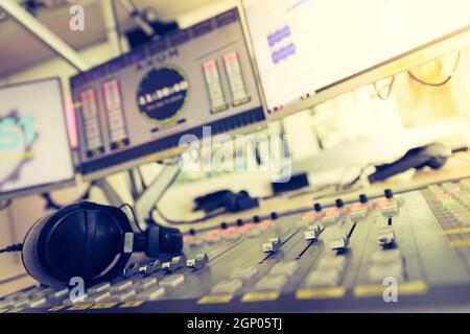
Query: Who's farther from the camera here, the headphones or the computer monitor near (165, 96)?
Result: The computer monitor.
Query: Find the real distance, not the image one, between the computer monitor near (165, 96) and the headphones near (91, 243). Round it.
Result: 41 centimeters.
Query: Actual length of the headphones, please. Round it.
Result: 22 centimeters.
